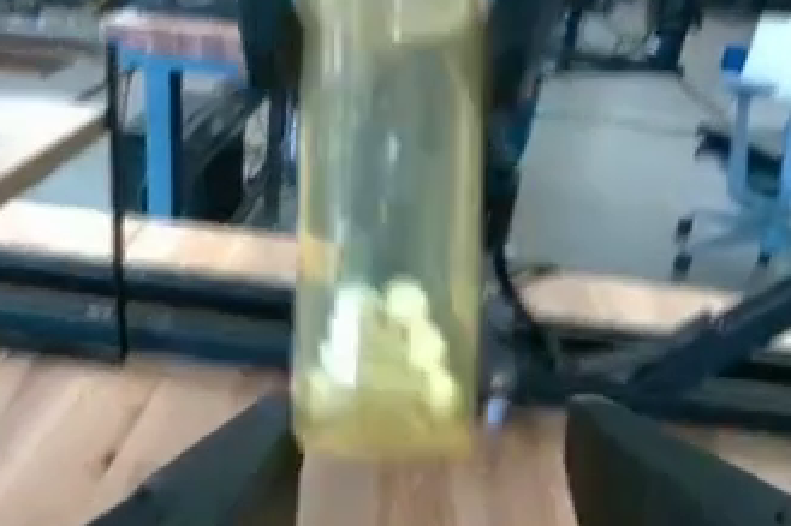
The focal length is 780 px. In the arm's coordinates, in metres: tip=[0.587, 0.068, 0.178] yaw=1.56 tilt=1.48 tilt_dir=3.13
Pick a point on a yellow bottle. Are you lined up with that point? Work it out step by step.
Yellow bottle: at (385, 198)
Where the gripper would land if lowered vertically: (449, 433)
Gap right in the image ≈ -0.012 m
Gap up in the image ≈ -0.001 m
Image right, in the arm's axes = (cos(yaw), sin(yaw)) = (cos(1.56), sin(1.56)) = (0.011, 1.000)
Image up, in the arm's axes = (-sin(yaw), cos(yaw)) = (-1.000, 0.011)
Move = gap right * image right + gap up * image up = -0.012 * (0.011, 1.000) + (-0.001) * (-1.000, 0.011) = (0.001, -0.012) m
New position = tip + move = (0.587, 0.068) + (0.001, -0.012) = (0.588, 0.056) m
Length of the move = sqrt(0.001^2 + (-0.012)^2) = 0.012 m
Lined up (within 0.02 m)? 0.012 < 0.02, so yes
